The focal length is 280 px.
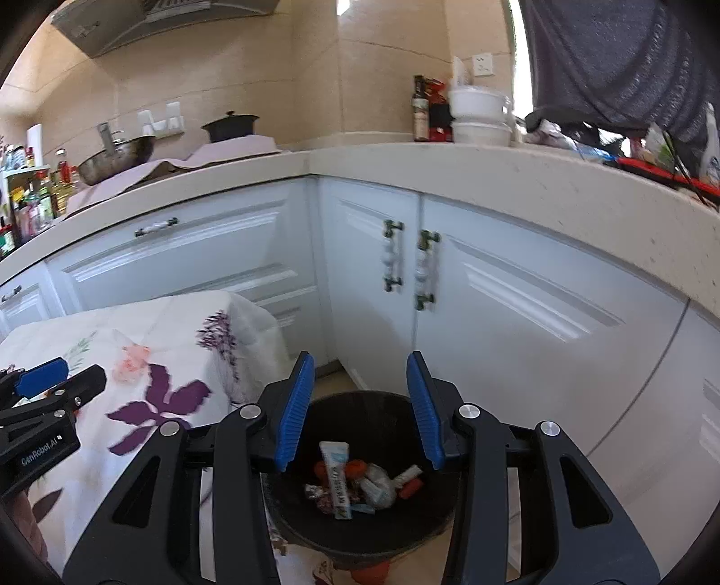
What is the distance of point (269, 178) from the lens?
0.59 metres

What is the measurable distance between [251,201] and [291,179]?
11.3 cm

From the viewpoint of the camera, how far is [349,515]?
1.003ft

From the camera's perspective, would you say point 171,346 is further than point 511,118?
No

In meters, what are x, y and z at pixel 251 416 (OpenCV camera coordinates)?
(-0.033, 0.038, 0.073)

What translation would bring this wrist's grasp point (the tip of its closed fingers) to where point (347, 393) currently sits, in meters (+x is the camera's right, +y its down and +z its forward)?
(-0.023, 0.126, 0.288)

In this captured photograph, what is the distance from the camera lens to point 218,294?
36.1 centimetres

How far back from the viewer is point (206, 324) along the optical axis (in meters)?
0.30

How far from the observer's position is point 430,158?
10.93 inches

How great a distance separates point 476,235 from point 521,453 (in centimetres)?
26.8

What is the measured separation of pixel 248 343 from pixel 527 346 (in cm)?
38.1

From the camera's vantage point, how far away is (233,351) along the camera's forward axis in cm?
34.1

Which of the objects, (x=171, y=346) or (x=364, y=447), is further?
(x=364, y=447)

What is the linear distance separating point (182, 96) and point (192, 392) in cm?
118.5

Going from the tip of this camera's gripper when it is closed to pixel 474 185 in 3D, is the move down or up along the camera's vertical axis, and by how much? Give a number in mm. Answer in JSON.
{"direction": "up", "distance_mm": 137}

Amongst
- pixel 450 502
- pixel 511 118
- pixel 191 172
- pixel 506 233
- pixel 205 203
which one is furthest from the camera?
pixel 511 118

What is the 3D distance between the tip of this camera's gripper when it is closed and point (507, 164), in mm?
200

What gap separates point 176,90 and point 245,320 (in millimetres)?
1086

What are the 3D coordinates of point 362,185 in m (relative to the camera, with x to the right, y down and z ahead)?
(0.003, -0.188, 0.477)

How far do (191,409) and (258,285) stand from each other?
21.86 inches

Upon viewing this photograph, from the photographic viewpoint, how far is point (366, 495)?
0.35 metres

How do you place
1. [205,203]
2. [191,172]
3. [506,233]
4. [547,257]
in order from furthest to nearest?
[205,203], [191,172], [506,233], [547,257]

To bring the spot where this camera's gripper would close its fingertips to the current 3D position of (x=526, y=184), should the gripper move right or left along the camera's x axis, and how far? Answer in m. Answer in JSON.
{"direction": "right", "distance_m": 0.134}

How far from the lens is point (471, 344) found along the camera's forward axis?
13.46 inches

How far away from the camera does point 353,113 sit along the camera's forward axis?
0.69 metres

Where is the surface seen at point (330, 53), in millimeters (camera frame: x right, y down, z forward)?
(-96, -723, 616)

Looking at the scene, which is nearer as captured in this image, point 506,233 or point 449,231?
point 506,233
